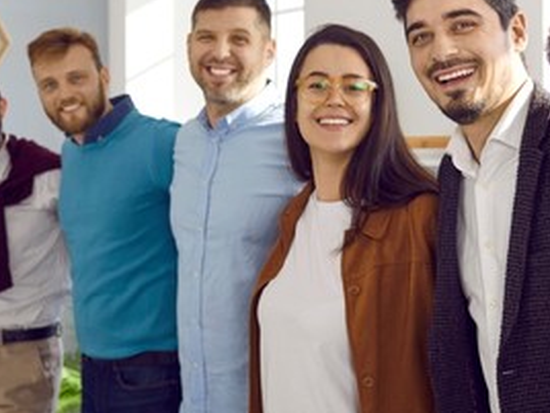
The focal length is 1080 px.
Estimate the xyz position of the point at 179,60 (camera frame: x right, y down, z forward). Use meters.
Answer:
(-0.35, -0.53, 3.96)

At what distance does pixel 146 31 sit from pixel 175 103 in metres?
0.28

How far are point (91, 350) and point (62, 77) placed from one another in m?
0.50

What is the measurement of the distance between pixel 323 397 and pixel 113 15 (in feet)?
8.92

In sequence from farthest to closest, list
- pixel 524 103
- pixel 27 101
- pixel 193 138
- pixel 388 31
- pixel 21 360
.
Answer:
pixel 27 101 → pixel 388 31 → pixel 21 360 → pixel 193 138 → pixel 524 103

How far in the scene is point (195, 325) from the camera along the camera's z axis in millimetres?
1720

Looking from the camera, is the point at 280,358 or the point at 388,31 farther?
the point at 388,31

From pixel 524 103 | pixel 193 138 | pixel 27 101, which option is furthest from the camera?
pixel 27 101

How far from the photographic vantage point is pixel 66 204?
6.57ft

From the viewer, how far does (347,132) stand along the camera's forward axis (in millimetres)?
1480

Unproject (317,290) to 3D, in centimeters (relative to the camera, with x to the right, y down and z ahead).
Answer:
(6, 11, 144)

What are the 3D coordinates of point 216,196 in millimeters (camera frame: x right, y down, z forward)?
(-92, -16, 1708)

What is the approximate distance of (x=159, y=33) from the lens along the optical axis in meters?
3.92

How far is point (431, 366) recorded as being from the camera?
1322mm

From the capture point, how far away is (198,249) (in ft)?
5.63

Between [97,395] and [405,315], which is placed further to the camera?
[97,395]

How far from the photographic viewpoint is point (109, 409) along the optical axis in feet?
6.22

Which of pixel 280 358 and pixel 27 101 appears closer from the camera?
pixel 280 358

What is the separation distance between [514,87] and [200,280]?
2.06 feet

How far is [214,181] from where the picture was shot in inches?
67.8

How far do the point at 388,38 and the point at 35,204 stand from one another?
93 centimetres

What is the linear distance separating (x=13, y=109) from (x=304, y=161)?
238cm

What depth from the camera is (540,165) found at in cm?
122
